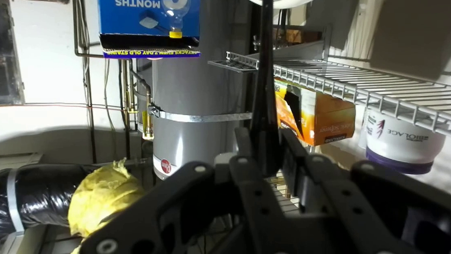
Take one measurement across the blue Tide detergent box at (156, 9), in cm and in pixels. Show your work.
True span ≈ 28.8 cm
Edges: (98, 9), (199, 9)
Span in the image = 199 − 98 = 101 px
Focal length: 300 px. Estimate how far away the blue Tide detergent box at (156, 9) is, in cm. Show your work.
Distance from the camera = focal length × true span / span in the image = 300 × 28.8 / 101 = 85.5 cm
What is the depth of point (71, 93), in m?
2.339
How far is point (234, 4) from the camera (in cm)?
136.8
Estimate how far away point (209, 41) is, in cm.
132.9
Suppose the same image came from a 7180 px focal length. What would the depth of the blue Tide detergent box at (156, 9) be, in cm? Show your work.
Distance from the camera = focal length × true span / span in the image = 7180 × 28.8 / 101 = 2047.4 cm
